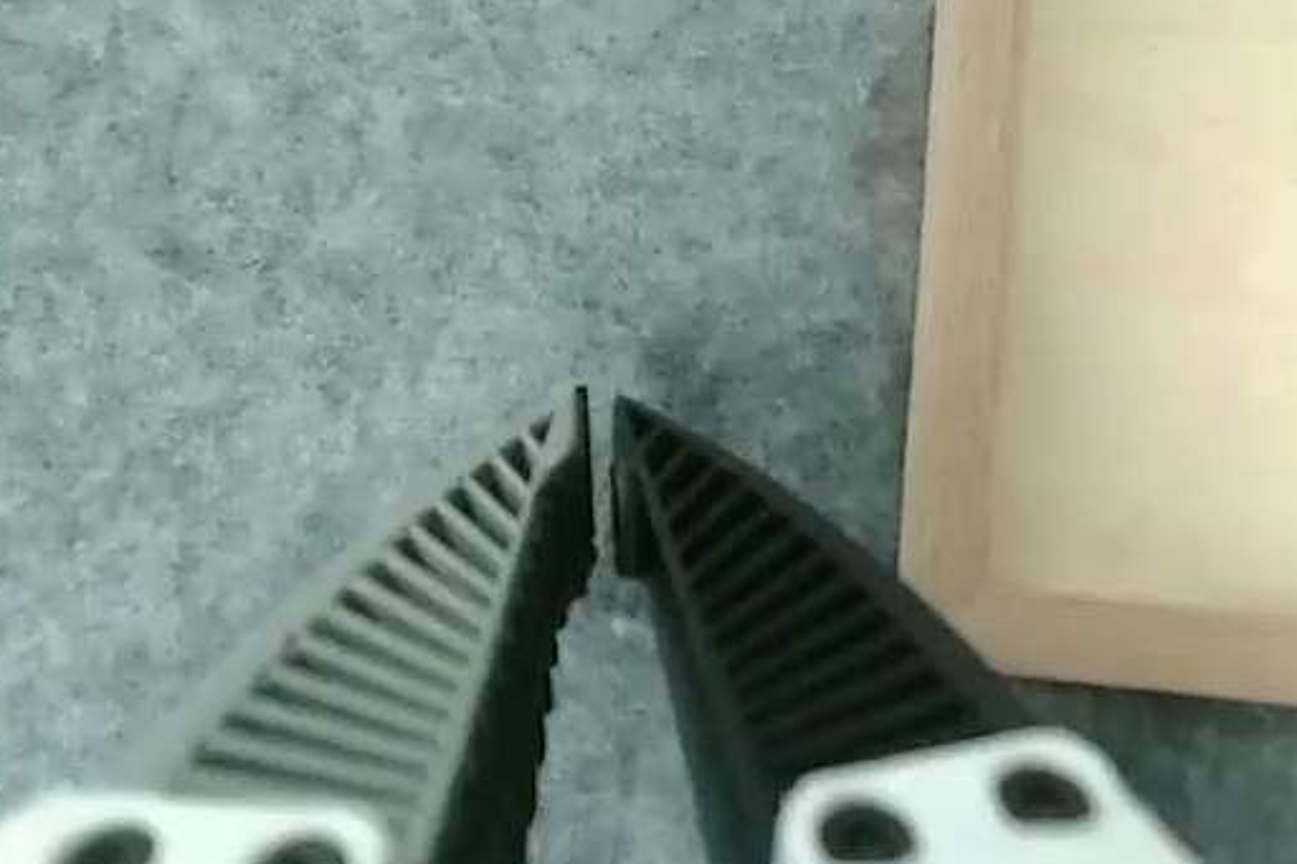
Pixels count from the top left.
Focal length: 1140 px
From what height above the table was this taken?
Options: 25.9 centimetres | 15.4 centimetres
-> 15.4 centimetres
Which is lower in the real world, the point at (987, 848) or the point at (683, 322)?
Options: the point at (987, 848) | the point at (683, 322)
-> the point at (683, 322)
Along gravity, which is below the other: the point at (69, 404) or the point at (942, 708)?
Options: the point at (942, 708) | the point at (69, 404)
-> the point at (69, 404)
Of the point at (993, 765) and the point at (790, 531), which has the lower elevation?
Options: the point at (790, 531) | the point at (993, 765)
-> the point at (790, 531)
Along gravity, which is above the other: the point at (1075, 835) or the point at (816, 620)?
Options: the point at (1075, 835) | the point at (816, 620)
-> the point at (1075, 835)
